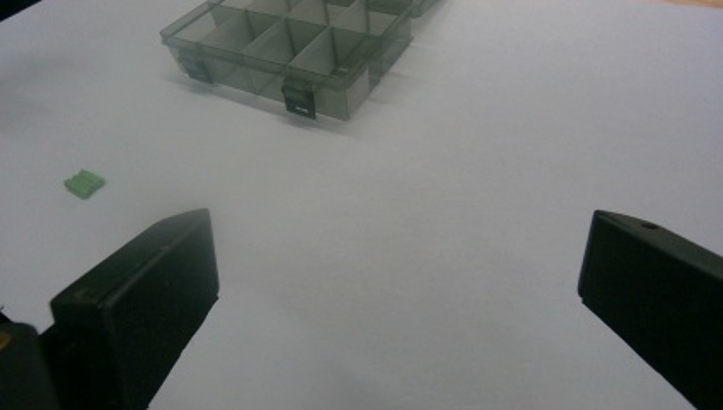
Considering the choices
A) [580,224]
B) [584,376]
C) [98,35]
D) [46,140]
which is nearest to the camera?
[584,376]

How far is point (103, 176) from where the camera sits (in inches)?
11.47

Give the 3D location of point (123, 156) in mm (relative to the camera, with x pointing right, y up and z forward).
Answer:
(-195, 40, 303)

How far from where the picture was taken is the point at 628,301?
77 millimetres

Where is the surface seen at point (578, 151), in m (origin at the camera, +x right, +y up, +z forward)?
(0.157, 0.038, 0.266)

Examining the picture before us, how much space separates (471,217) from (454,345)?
83 millimetres

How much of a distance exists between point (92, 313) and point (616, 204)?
275 mm

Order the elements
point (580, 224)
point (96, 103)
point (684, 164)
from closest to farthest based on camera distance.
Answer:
point (580, 224), point (684, 164), point (96, 103)

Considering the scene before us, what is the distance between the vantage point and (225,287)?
8.89 inches

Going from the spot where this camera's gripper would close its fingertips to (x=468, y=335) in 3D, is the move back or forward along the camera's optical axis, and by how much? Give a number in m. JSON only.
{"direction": "forward", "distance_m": 0.084}

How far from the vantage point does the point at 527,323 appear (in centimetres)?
19.7

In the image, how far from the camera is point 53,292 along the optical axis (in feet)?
0.767

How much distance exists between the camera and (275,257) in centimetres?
23.5

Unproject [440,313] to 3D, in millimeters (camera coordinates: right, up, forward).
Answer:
(44, -60, 205)

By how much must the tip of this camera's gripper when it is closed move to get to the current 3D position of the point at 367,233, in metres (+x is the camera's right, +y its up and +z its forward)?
(-0.005, -0.012, 0.128)

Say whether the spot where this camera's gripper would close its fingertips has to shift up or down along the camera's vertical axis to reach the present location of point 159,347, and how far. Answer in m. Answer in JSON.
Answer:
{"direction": "down", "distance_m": 0.019}

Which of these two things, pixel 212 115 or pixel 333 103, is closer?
pixel 333 103

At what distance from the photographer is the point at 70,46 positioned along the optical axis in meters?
0.413

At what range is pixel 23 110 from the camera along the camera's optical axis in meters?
0.351

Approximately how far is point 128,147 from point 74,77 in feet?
0.477

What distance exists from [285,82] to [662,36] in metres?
0.348

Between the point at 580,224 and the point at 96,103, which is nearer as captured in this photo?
the point at 580,224

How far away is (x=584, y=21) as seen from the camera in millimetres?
365

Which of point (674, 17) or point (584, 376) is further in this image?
point (674, 17)

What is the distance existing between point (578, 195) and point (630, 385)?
0.115 metres

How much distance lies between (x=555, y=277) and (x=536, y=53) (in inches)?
8.89

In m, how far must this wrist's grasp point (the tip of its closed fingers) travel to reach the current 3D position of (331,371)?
0.116
